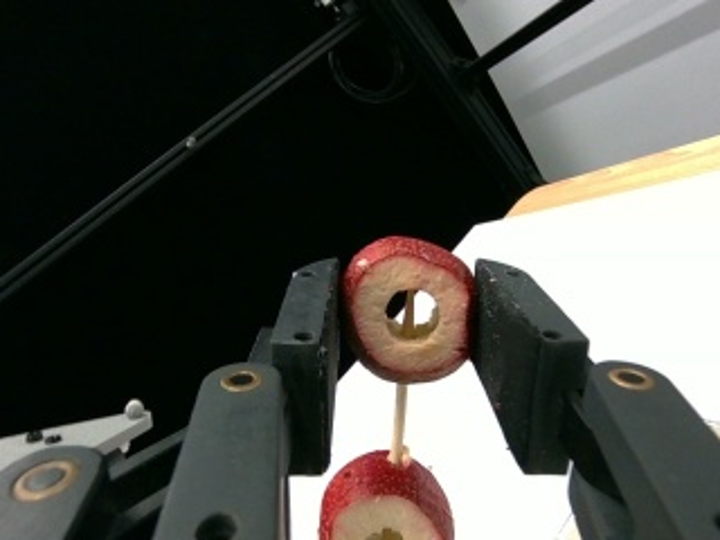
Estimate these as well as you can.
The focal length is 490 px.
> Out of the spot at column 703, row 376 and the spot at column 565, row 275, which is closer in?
spot at column 703, row 376
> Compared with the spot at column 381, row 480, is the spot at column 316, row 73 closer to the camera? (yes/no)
No
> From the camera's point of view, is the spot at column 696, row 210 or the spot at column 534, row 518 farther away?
spot at column 696, row 210
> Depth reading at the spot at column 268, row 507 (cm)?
4.9
